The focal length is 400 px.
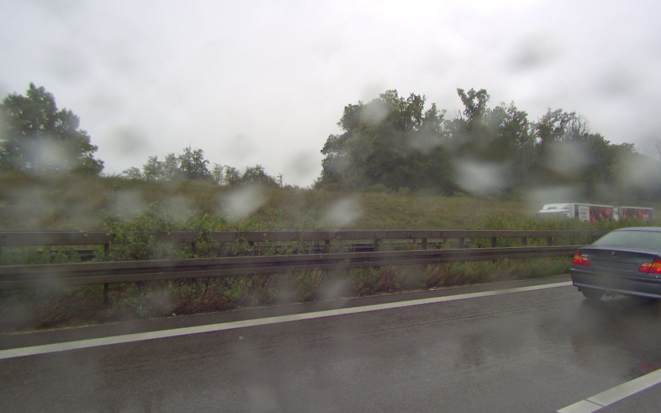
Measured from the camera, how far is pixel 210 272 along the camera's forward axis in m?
6.45

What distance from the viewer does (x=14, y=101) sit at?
134 feet

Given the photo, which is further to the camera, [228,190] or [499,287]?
[228,190]

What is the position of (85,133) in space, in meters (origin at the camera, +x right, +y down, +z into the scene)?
(-31.81, -9.16, 51.14)

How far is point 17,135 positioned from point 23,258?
142ft

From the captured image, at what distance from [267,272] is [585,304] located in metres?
5.56

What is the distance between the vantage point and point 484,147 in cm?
7813

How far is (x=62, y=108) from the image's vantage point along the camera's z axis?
4263cm

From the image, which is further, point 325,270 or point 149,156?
point 149,156

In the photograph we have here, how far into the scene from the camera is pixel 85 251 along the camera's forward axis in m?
7.94

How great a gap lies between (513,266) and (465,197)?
48.1m

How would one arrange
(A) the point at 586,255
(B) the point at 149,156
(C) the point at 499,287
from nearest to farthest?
1. (A) the point at 586,255
2. (C) the point at 499,287
3. (B) the point at 149,156

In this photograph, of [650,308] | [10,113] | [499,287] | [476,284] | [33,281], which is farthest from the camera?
[10,113]

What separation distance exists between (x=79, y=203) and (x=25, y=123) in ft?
64.2

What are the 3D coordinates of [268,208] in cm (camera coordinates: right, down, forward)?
(-568, 16, 3636)

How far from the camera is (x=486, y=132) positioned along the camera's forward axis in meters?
77.4

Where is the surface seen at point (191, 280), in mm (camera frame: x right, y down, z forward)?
(-2486, 1261, 6998)

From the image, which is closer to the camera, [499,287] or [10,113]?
[499,287]

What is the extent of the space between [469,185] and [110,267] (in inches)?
2720

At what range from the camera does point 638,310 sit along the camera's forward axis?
6379 millimetres

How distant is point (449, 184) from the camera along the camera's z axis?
69.9m

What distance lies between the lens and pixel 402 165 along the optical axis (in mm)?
60727

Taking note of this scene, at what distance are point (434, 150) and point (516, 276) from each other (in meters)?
61.9
